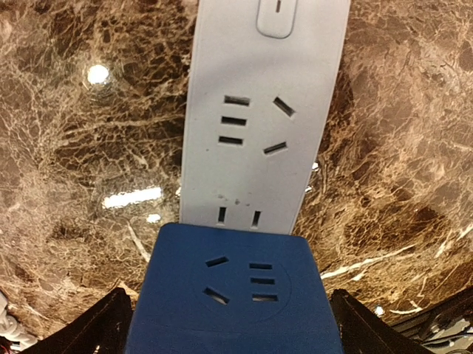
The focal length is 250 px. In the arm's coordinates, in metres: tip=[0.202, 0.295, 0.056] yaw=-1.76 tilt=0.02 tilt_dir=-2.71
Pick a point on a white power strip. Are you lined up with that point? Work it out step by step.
White power strip: at (267, 57)
Going straight down, the gripper lands at: (229, 239)
Offset right in the image ≈ 0.010 m
Offset up in the image ≈ 0.090 m
Image right, in the arm's axes = (cos(yaw), sin(yaw)) = (cos(-1.76), sin(-1.76)) = (-0.188, -0.982)
Image up, in the arm's axes = (-sin(yaw), cos(yaw)) = (0.982, -0.188)
Move = offset right × image right + offset up × image up = 0.010 × (-0.188, -0.982) + 0.090 × (0.982, -0.188) = (0.086, -0.027) m
New position = tip + move = (0.202, 0.295) + (0.086, -0.027) = (0.288, 0.268) m
Length of the move = √(0.086² + (-0.027)²) = 0.090 m
Lined up (within 0.02 m)? 0.090 ≥ 0.02, so no
